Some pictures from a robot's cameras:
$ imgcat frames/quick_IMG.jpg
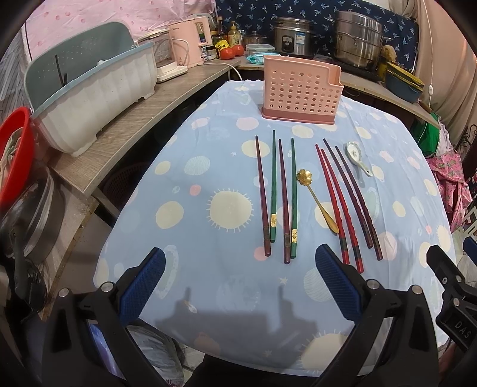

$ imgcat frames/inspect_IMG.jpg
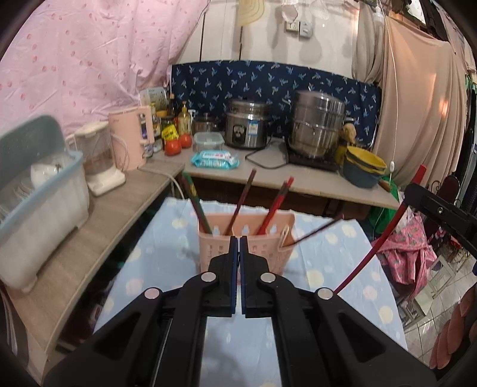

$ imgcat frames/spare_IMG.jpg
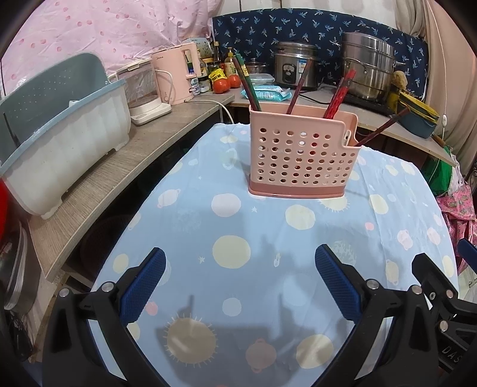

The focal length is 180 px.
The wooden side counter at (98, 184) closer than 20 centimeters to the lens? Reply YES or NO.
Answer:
NO
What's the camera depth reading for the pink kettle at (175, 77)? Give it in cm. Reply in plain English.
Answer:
Depth: 56.7 centimeters.
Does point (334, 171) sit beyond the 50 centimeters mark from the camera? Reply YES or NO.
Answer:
NO
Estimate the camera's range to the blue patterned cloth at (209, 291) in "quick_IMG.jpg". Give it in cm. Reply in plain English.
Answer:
It's about 19.7 centimeters away.
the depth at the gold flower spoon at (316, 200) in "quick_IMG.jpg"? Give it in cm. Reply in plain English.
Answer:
I'd estimate 26.6 centimeters.
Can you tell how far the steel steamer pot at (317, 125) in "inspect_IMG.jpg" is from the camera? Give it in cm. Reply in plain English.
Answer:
It's about 74.9 centimeters away.
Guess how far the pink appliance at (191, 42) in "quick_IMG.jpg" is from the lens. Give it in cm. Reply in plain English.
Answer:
Approximately 57.3 centimeters.
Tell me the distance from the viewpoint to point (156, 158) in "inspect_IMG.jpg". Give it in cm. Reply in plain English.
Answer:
It's 82.5 centimeters away.
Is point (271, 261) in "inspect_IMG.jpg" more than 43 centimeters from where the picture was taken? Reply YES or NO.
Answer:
NO
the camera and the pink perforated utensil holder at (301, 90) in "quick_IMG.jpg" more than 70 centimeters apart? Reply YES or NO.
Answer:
NO
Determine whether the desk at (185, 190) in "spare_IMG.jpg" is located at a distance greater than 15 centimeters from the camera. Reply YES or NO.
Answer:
YES
